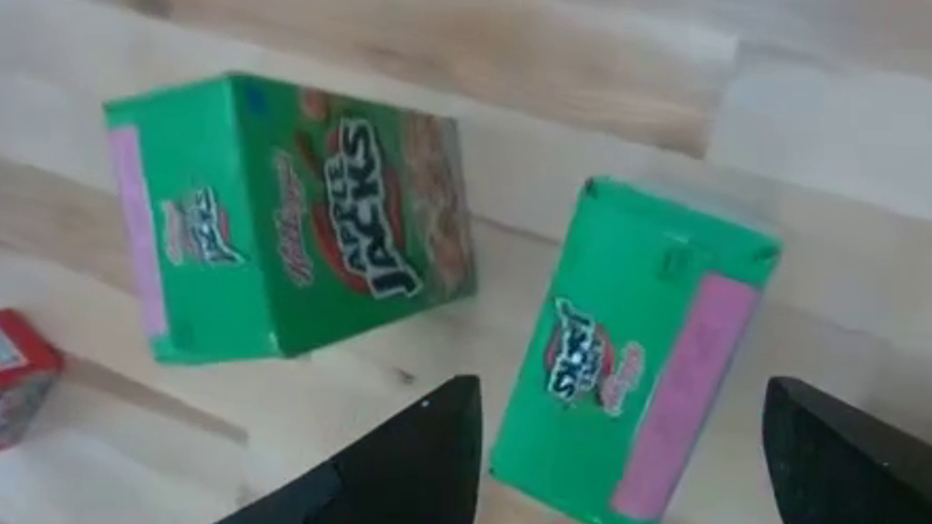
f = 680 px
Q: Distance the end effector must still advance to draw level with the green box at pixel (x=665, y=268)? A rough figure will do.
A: around 3 cm
